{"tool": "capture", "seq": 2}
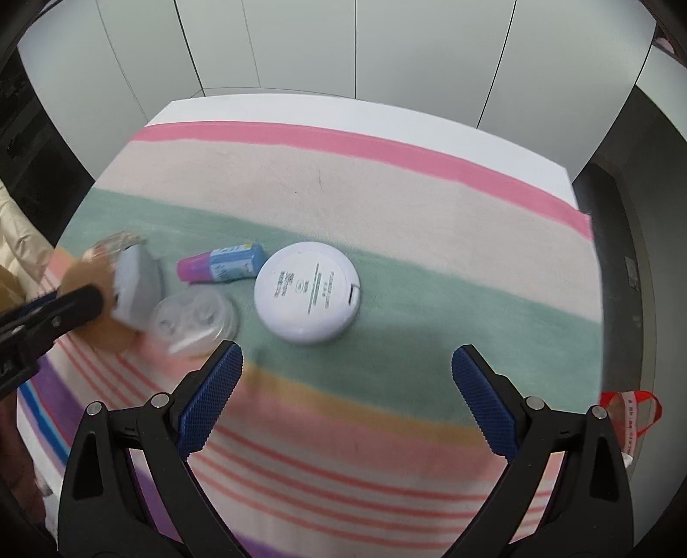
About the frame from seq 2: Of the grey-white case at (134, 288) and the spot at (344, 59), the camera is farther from the spot at (344, 59).
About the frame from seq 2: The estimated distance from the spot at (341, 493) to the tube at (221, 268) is 14.0 cm.
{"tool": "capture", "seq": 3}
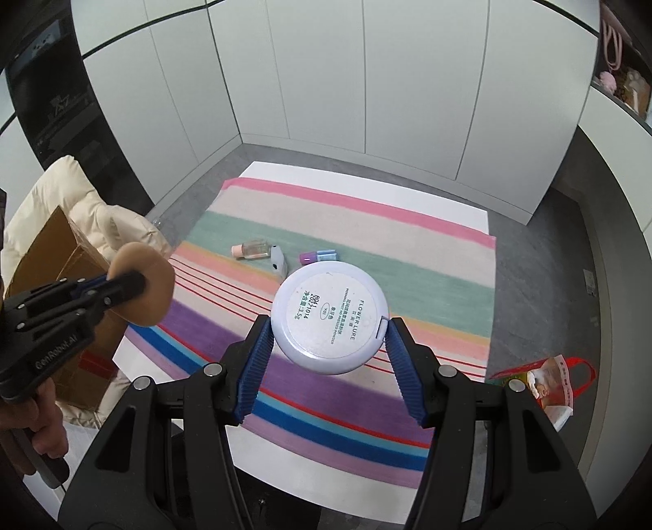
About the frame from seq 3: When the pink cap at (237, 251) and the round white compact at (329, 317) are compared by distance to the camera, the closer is the round white compact.
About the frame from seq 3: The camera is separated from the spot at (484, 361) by 26.9 cm.
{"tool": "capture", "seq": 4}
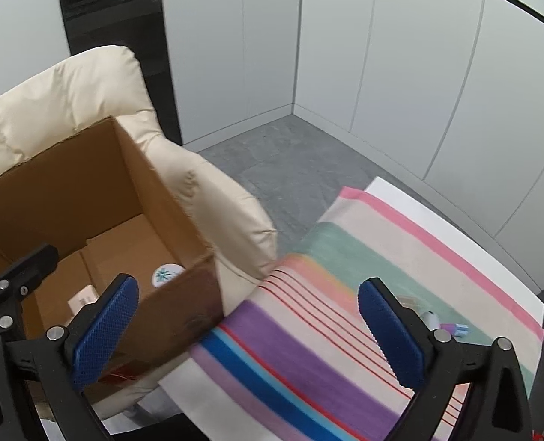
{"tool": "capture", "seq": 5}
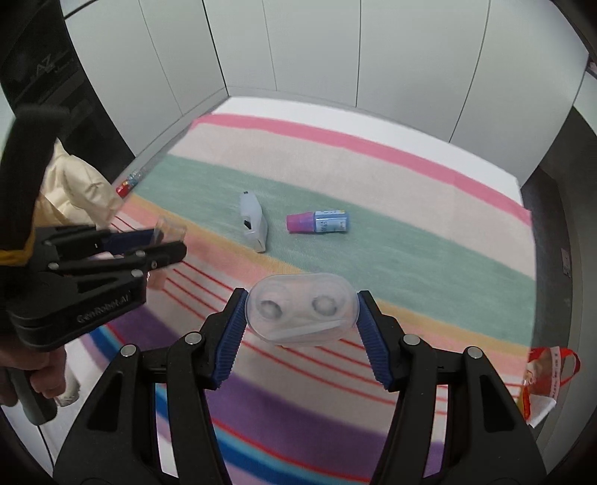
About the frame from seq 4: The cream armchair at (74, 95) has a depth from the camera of 38.0 cm.
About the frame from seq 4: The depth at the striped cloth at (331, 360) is 29.9 cm.
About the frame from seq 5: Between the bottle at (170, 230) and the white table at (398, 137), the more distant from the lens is the white table.
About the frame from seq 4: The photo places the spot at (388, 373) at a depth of 28.5 cm.
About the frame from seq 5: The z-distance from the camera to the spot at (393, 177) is 24.5 cm.
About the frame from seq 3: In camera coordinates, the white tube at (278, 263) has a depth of 34.7 cm.
